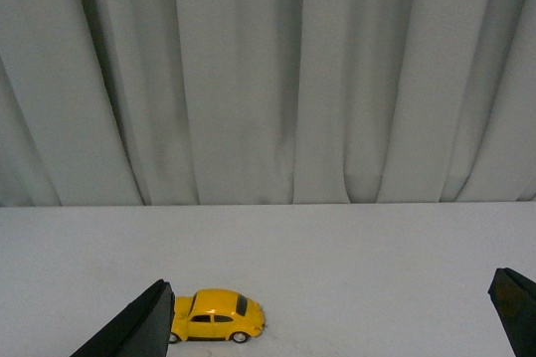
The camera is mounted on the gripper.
how far sideways is the toy at x=218, y=313 from the tool tip
=> 6.7 cm to the left
camera to the toy at x=218, y=313 distance pls
=> approx. 35.1 cm
Teleop check: in the wrist view, should I jog up or down to line up with the toy at x=218, y=313, and how far?
=> 19.8 cm down
